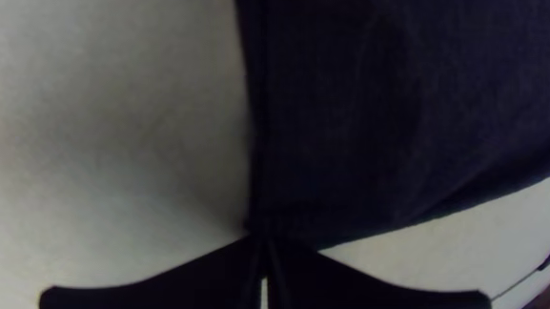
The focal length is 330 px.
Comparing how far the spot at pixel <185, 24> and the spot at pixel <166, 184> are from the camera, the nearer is the spot at pixel <185, 24>.
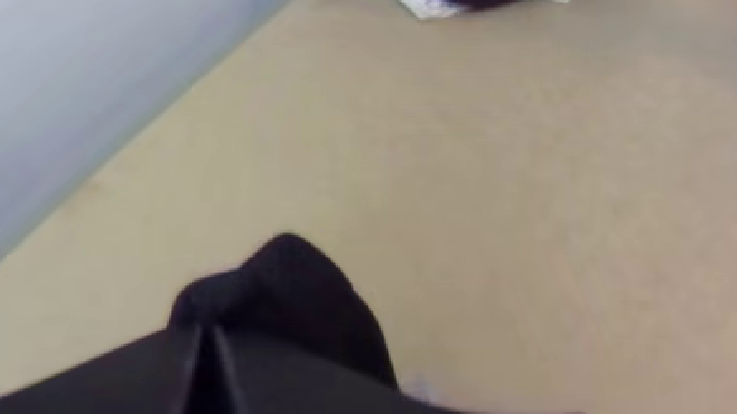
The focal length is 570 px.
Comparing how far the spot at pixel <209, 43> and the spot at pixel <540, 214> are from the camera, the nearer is the spot at pixel <540, 214>.
